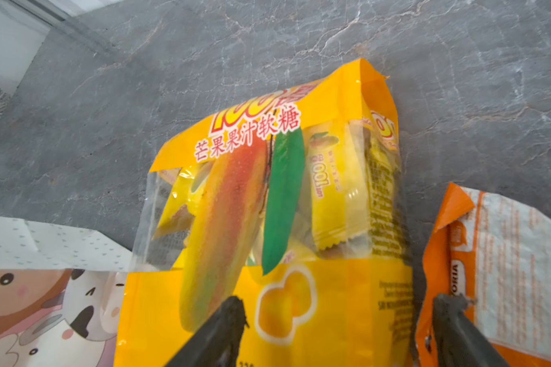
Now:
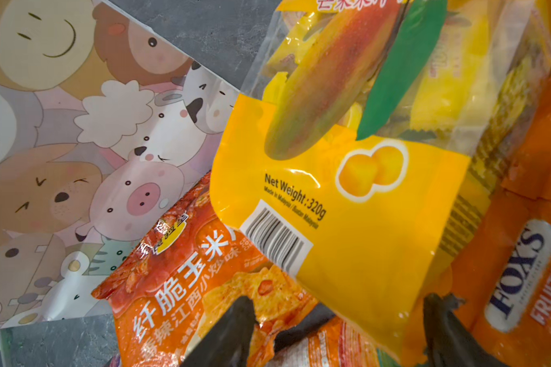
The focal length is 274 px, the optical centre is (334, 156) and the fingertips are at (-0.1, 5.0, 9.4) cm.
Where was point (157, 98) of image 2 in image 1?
[23, 337]
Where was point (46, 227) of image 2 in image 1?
out of view
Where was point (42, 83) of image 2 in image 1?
out of view
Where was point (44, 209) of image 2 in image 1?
out of view
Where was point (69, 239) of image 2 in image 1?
out of view
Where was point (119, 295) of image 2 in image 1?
out of view
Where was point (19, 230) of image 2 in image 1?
out of view
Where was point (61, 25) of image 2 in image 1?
out of view
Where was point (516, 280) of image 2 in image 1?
out of view
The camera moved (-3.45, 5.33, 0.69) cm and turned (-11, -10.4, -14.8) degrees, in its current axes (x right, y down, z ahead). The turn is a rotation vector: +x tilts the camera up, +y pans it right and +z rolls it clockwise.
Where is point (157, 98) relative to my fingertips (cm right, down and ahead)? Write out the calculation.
Match in image 1: (23, 337)
Lens distortion: small, but non-square pixels can throw off triangulation
Depth by eye ≈ 18.5 cm
Right of the camera ≈ -12.0 cm
Down from the camera ≈ -3.7 cm
Offset = (right, down, depth) - fingertips = (-12.0, -3.7, 18.5) - (-0.1, 5.0, 9.4) = (-11.9, -8.7, 9.1) cm
If I closed now, would that point be between the fingertips? no
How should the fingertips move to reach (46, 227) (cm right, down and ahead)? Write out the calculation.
Match in image 1: out of view, so can't triangulate
Depth by eye ≈ 17.2 cm
Right of the camera ≈ -18.2 cm
Down from the camera ≈ 4.2 cm
Offset = (right, down, depth) - fingertips = (-18.2, 4.2, 17.2) - (-0.1, 5.0, 9.4) = (-18.1, -0.8, 7.8) cm
If I closed now, would that point be between the fingertips? no
